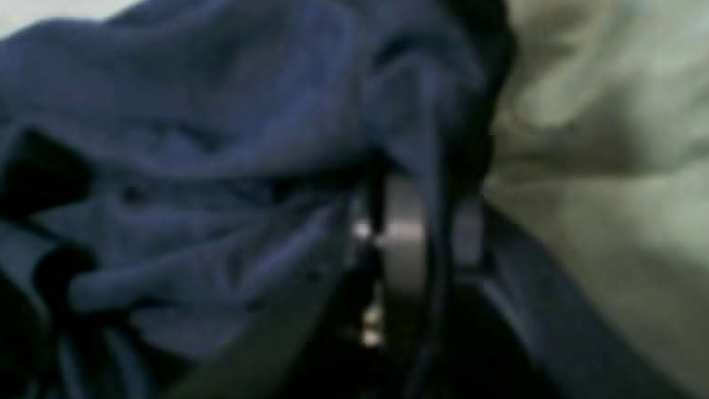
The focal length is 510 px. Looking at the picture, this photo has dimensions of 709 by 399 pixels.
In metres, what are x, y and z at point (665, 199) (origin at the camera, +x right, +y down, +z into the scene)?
(0.062, 0.000, 0.093)

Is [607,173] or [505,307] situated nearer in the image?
[505,307]

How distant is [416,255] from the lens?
9.1 cm

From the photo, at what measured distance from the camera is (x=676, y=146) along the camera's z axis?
0.307 feet

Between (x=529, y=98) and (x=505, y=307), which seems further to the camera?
(x=529, y=98)

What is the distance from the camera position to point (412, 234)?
0.298 ft

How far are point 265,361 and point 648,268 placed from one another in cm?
7.4

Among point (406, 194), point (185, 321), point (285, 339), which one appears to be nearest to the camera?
point (285, 339)

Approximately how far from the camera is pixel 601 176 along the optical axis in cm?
10.1

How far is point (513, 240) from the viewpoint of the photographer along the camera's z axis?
0.287 feet

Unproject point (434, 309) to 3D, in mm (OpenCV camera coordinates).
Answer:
(15, 21, 93)

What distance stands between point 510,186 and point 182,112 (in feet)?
0.301

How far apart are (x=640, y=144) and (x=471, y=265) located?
46 millimetres

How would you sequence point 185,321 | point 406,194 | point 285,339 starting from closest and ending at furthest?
point 285,339 < point 406,194 < point 185,321

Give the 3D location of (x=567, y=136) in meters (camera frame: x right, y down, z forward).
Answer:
(0.046, -0.014, 0.105)

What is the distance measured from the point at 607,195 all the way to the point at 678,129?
0.019m

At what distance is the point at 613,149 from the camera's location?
100 millimetres

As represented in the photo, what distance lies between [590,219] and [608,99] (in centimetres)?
2.6

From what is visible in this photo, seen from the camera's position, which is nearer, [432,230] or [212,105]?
[432,230]

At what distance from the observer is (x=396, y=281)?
0.092 m

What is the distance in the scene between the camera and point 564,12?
0.358ft

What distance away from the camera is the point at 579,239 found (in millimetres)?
100

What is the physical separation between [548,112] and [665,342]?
5.3cm
